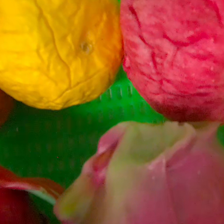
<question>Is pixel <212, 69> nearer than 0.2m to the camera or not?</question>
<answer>yes</answer>
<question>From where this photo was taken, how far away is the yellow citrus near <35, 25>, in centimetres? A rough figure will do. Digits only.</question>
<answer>11</answer>
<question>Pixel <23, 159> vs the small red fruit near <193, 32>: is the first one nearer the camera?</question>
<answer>no</answer>
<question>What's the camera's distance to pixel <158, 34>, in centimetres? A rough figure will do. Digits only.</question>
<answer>9</answer>
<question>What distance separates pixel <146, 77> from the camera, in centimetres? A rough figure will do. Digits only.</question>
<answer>10</answer>
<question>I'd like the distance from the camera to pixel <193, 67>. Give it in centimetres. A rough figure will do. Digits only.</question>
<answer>9</answer>
